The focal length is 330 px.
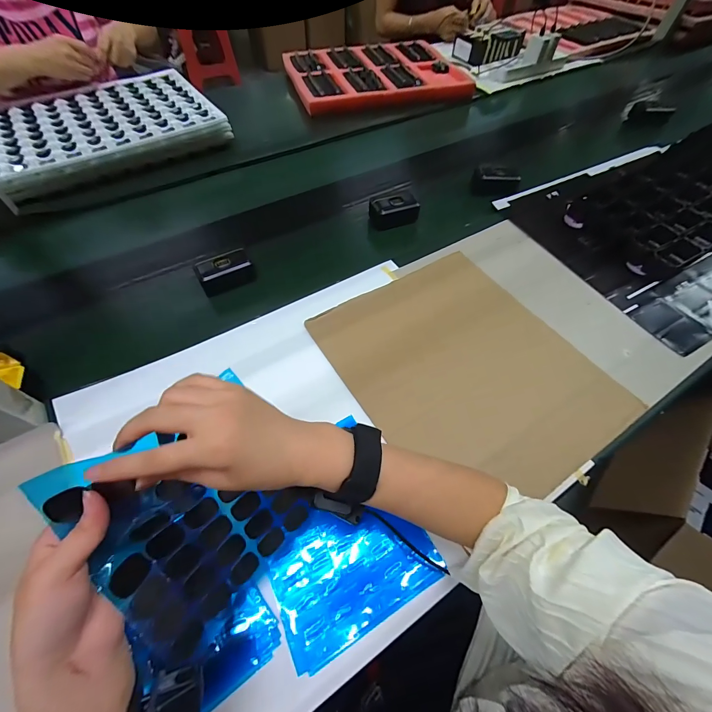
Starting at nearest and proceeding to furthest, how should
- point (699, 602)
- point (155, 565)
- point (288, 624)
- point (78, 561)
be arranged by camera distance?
point (699, 602) → point (78, 561) → point (155, 565) → point (288, 624)

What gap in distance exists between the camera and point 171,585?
245 mm

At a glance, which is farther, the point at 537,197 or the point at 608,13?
the point at 608,13

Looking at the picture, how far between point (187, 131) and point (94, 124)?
19.5cm

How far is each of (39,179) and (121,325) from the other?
0.368m

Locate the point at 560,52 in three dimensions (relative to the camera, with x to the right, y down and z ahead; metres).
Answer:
(0.653, -0.968, 1.062)

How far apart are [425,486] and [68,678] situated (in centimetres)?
25.8

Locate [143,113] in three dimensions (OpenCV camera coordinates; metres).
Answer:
(-0.466, -0.531, 0.729)

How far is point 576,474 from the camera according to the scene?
37.5 centimetres

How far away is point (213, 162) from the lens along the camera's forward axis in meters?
0.778

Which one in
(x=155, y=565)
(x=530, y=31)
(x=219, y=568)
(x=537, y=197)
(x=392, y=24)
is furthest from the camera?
(x=392, y=24)

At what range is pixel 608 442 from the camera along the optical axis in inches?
15.42

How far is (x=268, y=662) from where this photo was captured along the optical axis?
28.4 centimetres

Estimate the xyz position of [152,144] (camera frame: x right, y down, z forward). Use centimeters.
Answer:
(-40.7, -42.3, 66.5)

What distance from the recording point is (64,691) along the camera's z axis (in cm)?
19.0

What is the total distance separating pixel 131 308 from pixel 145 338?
0.164 ft

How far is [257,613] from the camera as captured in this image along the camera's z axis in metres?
0.300

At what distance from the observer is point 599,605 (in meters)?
0.188

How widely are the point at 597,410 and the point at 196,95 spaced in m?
1.014

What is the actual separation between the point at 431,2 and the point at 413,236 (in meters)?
1.181

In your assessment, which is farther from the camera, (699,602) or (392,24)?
(392,24)

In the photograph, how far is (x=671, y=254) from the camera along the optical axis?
22.35 inches

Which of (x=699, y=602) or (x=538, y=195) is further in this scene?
(x=538, y=195)
